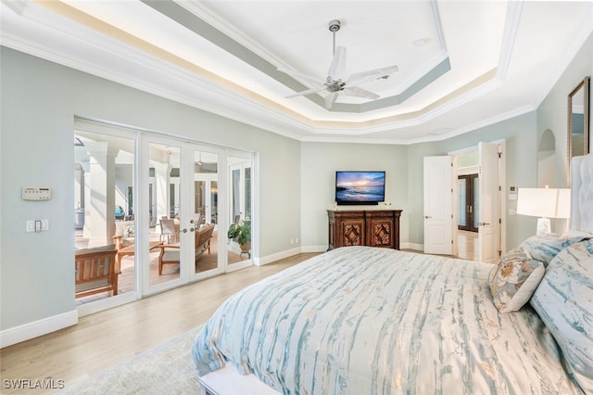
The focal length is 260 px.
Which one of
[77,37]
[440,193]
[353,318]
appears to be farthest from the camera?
[440,193]

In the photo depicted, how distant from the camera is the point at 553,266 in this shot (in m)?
1.29

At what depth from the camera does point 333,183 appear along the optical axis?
6.11 metres

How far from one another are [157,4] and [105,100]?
1245mm

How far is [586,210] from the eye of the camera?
6.16 ft

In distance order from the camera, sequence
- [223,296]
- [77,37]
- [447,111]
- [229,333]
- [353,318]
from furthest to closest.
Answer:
[447,111], [223,296], [77,37], [229,333], [353,318]

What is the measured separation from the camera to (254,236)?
4.95 m

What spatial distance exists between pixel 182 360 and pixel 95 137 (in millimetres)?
2625

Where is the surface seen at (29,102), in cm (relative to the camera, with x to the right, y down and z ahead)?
(-250, -89, 239)

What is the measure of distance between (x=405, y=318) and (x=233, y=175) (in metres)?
3.94

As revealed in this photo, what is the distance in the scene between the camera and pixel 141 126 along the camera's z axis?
3.19 m

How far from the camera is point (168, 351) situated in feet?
7.16

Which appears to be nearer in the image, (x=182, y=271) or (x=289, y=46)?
(x=289, y=46)

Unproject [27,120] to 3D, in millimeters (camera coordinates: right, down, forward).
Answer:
(-2512, -722, 2389)

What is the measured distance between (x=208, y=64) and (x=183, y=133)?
99 cm

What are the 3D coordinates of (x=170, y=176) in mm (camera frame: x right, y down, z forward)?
(-1829, -301, 3701)

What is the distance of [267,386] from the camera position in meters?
1.40

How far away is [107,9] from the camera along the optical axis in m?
2.35

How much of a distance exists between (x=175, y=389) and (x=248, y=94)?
3.69 meters

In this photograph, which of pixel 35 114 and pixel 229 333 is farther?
pixel 35 114

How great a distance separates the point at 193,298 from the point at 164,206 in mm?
1329

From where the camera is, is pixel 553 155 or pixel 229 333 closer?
pixel 229 333

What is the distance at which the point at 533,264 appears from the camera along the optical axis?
4.60 ft
